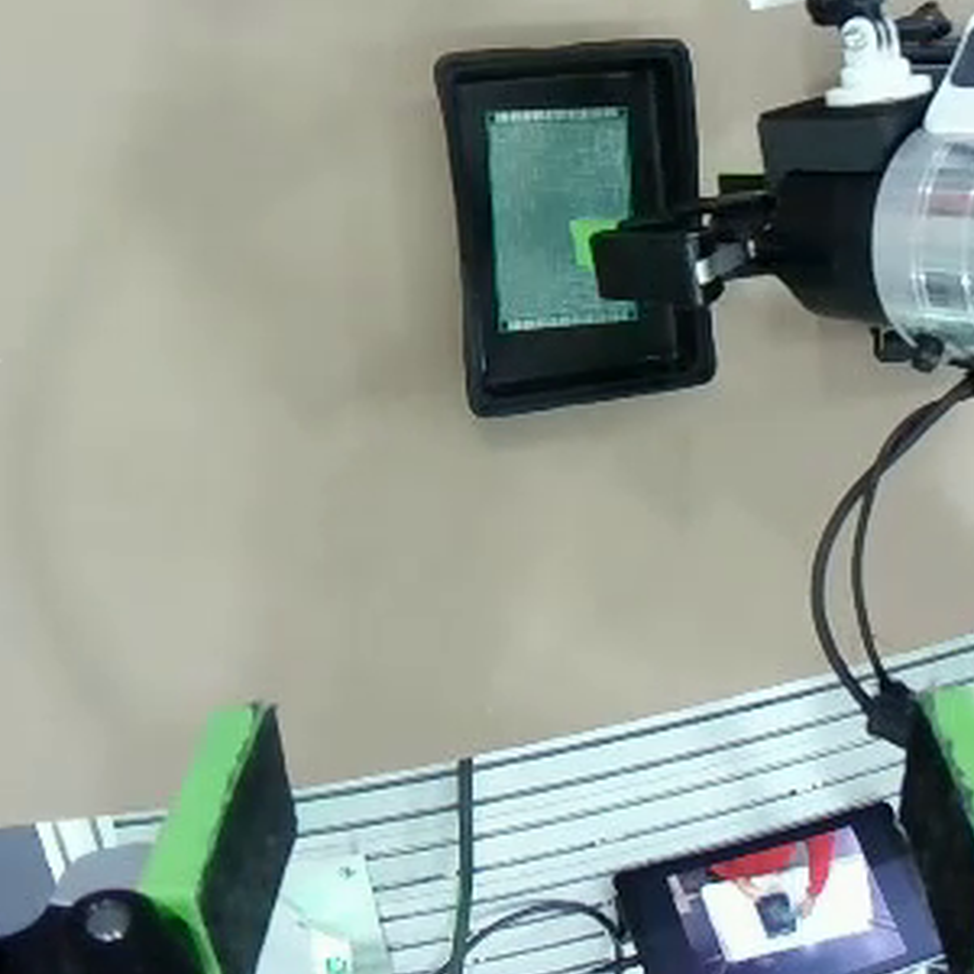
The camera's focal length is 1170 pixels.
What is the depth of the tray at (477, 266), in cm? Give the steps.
Actual span ≈ 18.9 cm
Opposite edges: (560, 45), (597, 399)
Span in pixels = √((597 − 560)² + (399 − 45)²) = 356 px
Distance = focal length × actual span / span in pixels = 1170 × 18.9 / 356 = 62.1 cm
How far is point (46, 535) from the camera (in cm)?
58.3
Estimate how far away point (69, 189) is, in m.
0.561
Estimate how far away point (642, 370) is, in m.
0.646
